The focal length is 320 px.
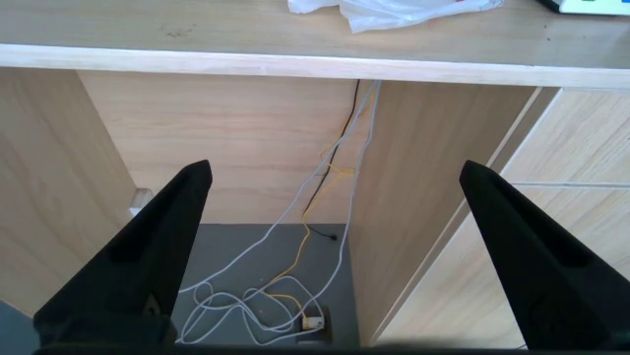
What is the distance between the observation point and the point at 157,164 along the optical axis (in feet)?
3.352

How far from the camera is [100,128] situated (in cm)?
88.4

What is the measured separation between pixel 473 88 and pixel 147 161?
940mm

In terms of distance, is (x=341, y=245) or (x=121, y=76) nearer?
(x=121, y=76)

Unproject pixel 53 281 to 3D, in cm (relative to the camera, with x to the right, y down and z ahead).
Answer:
(-58.7, 22.1, 74.6)

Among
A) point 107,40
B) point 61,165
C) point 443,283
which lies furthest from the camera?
point 61,165

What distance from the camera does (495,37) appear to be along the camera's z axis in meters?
0.283

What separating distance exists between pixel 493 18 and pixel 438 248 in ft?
1.089

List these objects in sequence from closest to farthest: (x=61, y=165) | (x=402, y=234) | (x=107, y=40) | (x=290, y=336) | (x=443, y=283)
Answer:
(x=107, y=40) → (x=443, y=283) → (x=402, y=234) → (x=61, y=165) → (x=290, y=336)

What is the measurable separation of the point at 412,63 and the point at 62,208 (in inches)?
32.20

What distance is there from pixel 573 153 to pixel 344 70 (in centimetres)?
32.9

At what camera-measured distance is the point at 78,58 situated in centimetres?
27.2

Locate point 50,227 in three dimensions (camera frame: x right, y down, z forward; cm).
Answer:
(-57.0, 9.2, 71.5)

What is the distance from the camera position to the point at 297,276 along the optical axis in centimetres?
113.0

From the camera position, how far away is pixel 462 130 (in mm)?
438

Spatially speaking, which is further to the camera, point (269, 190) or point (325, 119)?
point (269, 190)

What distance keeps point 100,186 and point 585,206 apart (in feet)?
3.551

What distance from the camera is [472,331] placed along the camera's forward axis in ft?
2.561

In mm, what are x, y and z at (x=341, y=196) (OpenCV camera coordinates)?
(109, 41, 1133)

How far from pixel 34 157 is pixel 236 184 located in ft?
1.761

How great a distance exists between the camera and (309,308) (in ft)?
3.510

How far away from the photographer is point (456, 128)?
0.453 meters

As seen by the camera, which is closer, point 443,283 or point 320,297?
point 443,283
